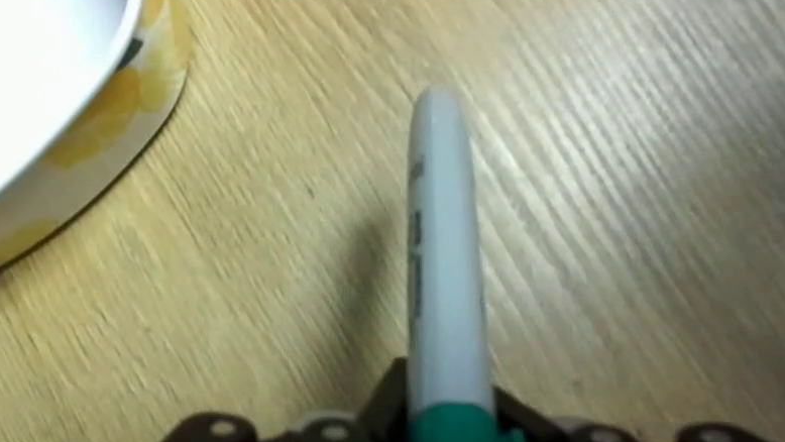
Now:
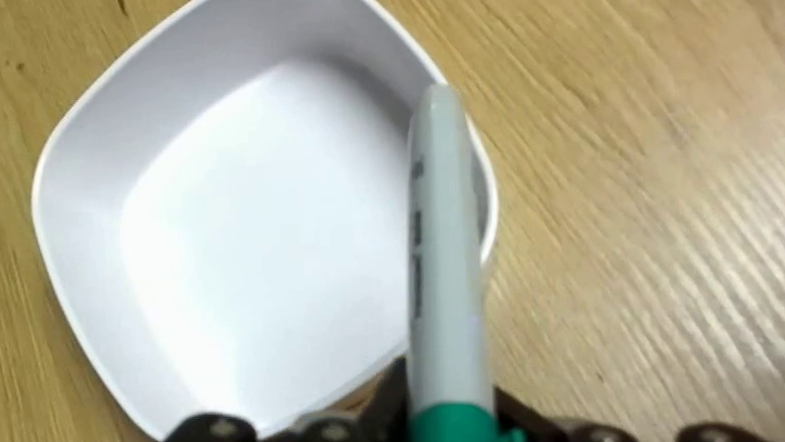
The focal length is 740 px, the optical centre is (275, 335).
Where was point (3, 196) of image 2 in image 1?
out of view
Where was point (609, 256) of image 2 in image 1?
[318, 47]
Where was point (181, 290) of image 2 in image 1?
out of view
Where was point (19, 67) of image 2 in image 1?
out of view
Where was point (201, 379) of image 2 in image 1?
out of view
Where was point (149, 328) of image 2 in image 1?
out of view
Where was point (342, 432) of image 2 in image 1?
on the gripper
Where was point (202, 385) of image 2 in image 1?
out of view
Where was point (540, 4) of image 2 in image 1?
out of view
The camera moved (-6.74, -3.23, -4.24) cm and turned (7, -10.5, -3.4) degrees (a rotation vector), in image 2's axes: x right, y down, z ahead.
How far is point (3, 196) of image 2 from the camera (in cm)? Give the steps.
Match in image 1: out of view, so can't triangulate
Depth by eye: about 40.9 cm
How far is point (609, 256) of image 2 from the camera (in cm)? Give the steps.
Match in image 1: (318, 47)
Lens distortion: small
With the camera's turn undone = (318, 47) rotated by (-7, 10.5, 3.4) degrees = (467, 147)
Disparity in x = 467 - 609 = -142 px
Pixels from centre = 467 - 275 = 192 px
Depth = (focal length * move right - pixels from centre * move ahead) / disparity = (740 * (-6.74) - 192 * (-4.24)) / (-142) = (-4987.6 - (-814.08)) / (-142) = -4173.52 / (-142) = 29.4 cm
